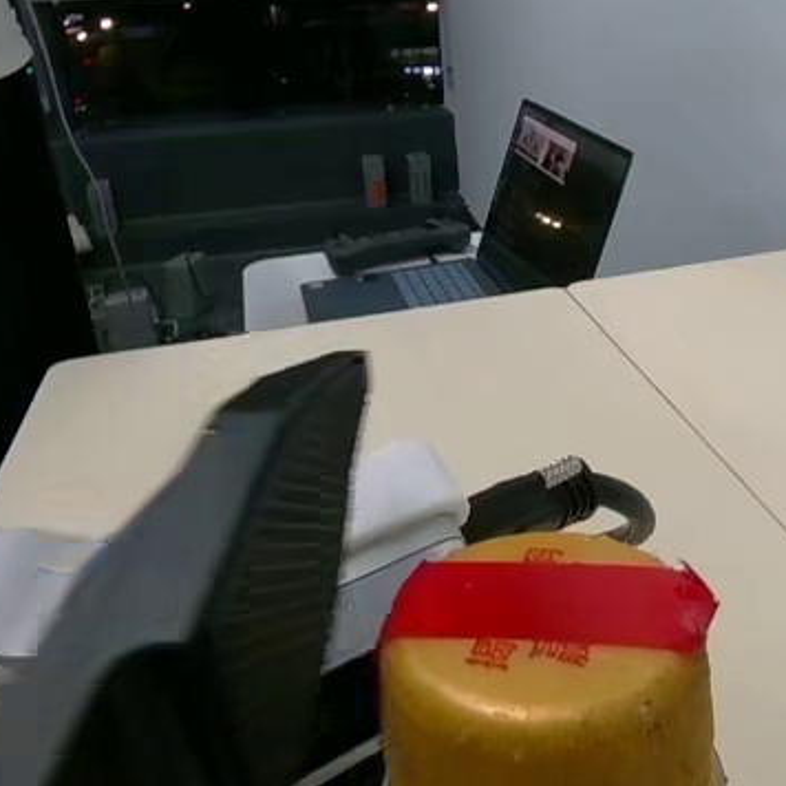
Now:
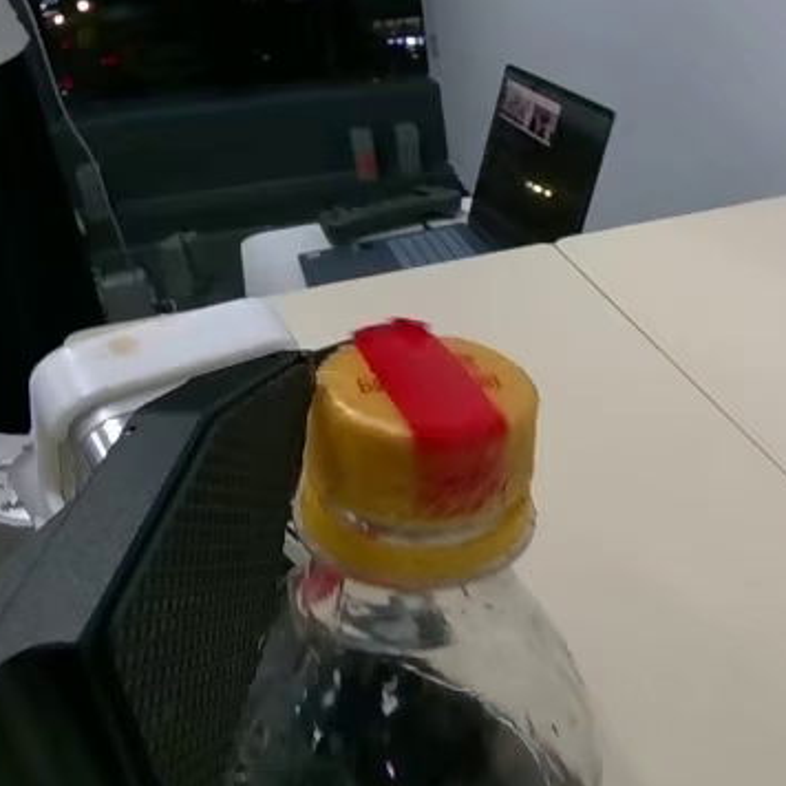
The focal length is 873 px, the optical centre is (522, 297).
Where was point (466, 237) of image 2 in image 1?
[474, 273]
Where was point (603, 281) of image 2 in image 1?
[617, 331]
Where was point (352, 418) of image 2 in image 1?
moved
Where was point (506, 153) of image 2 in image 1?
[519, 189]
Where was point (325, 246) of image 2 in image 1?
[329, 276]
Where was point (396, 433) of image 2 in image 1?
moved
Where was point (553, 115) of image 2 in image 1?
[568, 153]
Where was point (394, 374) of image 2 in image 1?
moved
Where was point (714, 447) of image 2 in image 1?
[729, 519]
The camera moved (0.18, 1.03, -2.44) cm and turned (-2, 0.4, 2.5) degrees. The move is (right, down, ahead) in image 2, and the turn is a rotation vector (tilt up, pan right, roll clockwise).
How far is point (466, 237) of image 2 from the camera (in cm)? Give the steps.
Same point in image 1: (474, 273)
Lens distortion: small
Corrected for the turn = (474, 273) rotated by (2, -0.4, -2.5) degrees = (466, 245)
Shift in y = 245 − 237 = 8 px, too small to triangulate
Estimated depth ≈ 99.8 cm
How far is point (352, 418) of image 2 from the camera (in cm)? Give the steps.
Same point in image 1: it moved, so can't triangulate
Estimated depth ≈ 9.5 cm
